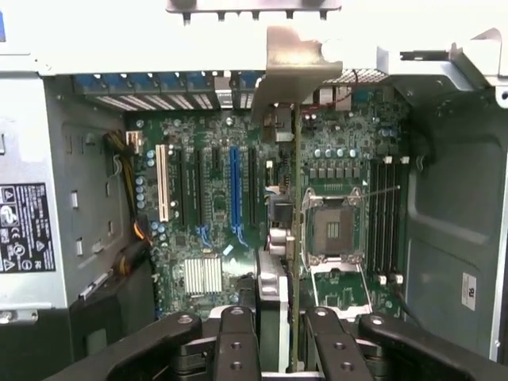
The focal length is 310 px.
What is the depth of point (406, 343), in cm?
8.9
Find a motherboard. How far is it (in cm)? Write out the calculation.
Location: (216, 174)
Endpoints: (137, 205), (403, 201)
Span in pixels = √((403 - 137)² + (205 - 201)²) = 266 px
Physical span ≈ 31.3 cm
Depth = focal length × physical span / span in pixels = 310 × 31.3 / 266 = 36.5 cm
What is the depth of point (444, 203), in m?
0.309
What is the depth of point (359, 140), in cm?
36.5
